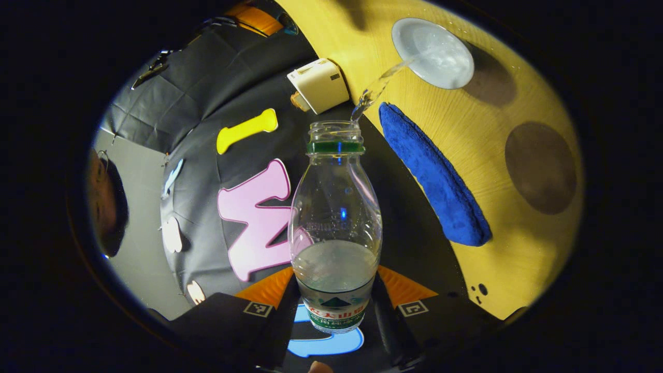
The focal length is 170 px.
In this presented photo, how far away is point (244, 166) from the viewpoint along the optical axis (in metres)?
0.500

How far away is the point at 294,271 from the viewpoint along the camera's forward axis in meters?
0.102

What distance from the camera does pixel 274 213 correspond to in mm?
410

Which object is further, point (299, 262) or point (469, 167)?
point (469, 167)

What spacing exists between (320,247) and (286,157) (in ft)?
1.416

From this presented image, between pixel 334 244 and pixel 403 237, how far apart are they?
0.316 meters

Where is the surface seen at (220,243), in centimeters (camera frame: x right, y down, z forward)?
(-37.6, 20.4, 43.7)

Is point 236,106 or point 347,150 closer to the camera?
point 347,150

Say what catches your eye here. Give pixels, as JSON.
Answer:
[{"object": "clear plastic water bottle", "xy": [335, 228]}, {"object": "pale round teacup", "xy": [432, 53]}, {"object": "folded blue towel", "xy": [433, 176]}, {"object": "yellow wooden tabletop", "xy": [513, 103]}]

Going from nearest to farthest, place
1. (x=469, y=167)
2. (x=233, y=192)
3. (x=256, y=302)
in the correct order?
(x=256, y=302) → (x=469, y=167) → (x=233, y=192)

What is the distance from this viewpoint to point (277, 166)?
0.458 metres

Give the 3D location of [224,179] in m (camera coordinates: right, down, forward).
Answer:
(-0.390, -0.041, 0.509)

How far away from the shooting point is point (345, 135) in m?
0.090

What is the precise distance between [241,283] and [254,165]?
0.432 m

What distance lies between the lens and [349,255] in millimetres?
89

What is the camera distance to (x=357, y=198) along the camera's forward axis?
0.091 meters

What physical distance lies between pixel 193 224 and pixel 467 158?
86.7cm

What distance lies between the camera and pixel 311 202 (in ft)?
0.301
